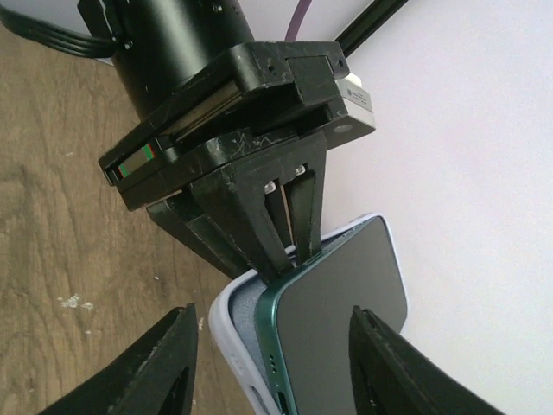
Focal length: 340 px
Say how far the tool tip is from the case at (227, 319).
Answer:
28 mm
